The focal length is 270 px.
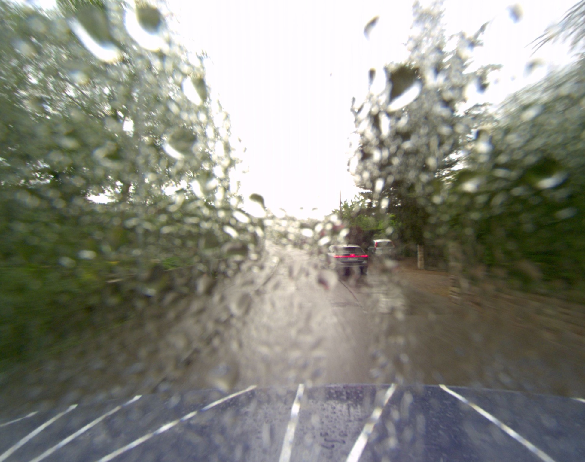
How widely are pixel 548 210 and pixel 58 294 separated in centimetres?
689

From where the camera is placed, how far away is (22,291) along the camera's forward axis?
3.83 metres

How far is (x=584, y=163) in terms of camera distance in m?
3.07

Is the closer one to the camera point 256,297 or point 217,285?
point 256,297

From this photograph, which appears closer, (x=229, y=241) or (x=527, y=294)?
(x=527, y=294)

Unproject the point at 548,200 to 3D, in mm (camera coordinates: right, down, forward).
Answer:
(3410, -402, 3540)

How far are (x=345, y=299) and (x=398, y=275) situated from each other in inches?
263

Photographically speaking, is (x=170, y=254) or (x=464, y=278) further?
(x=170, y=254)

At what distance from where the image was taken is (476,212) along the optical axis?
16.9 ft

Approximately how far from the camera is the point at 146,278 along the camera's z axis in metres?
6.39

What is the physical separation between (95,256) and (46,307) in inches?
219

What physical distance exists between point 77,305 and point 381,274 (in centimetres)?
1318

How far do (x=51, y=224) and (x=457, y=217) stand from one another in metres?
17.1

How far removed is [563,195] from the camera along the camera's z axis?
3401 millimetres

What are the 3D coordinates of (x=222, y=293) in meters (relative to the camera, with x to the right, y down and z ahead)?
(-2.26, 2.03, 8.88)

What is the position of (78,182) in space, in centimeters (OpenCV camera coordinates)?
(-1639, -366, 2194)

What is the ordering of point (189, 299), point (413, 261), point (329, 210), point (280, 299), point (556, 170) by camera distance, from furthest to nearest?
point (329, 210)
point (413, 261)
point (280, 299)
point (189, 299)
point (556, 170)

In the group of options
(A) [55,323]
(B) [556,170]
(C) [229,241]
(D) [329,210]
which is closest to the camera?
(B) [556,170]

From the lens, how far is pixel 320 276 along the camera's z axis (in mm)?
13784

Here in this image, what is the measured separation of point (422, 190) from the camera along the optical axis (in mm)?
13054

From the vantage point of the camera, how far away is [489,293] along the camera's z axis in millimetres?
4894

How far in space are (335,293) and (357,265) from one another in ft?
13.1

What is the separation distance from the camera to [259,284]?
10845 mm
